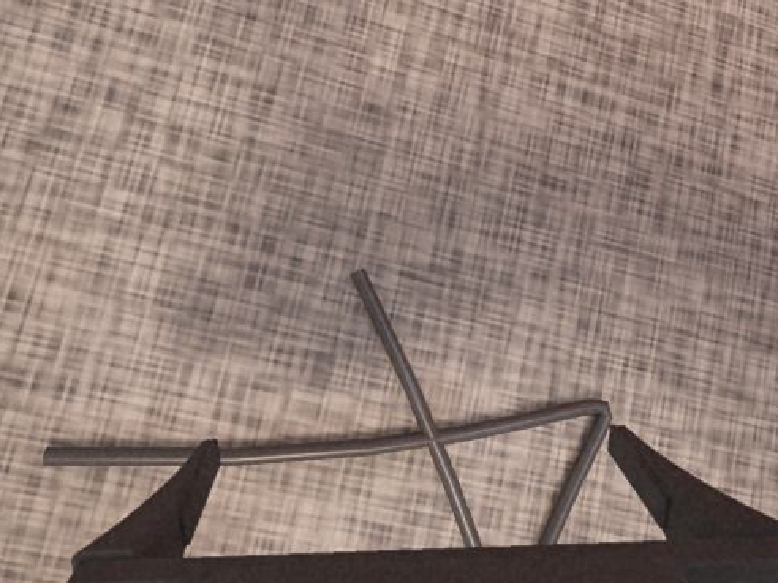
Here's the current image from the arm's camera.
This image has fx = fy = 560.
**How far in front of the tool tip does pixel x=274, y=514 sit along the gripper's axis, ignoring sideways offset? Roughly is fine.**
4 cm

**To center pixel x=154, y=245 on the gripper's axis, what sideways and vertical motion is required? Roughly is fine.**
left: 9 cm and up: 4 cm

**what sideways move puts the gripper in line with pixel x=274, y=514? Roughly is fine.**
left: 5 cm

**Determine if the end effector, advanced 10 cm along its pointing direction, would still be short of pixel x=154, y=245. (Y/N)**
N

